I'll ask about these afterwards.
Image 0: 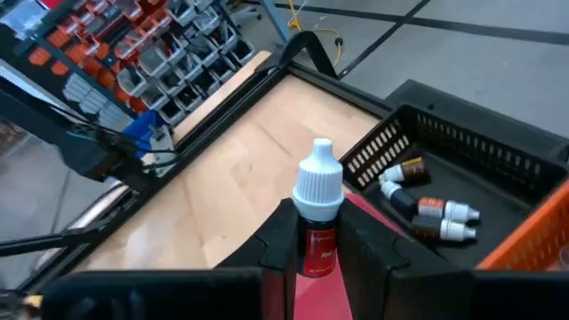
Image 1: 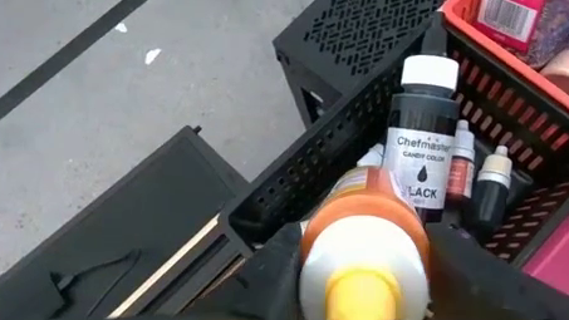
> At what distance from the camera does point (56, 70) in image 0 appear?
2.06 m
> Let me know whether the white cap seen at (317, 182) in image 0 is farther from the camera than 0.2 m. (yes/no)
no
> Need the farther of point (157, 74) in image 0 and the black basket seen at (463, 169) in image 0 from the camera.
point (157, 74) in image 0
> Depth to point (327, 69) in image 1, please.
0.58 m
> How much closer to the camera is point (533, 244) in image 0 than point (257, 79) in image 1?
1.06 m
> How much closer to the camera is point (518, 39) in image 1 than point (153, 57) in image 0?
1.70 m
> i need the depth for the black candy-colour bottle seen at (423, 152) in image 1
0.19 m
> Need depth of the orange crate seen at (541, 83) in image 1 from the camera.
0.18 m
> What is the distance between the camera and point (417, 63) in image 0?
1.63 m
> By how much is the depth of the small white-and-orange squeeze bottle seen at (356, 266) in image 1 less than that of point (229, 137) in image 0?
0.47 m
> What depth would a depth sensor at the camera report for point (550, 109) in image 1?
0.18 m
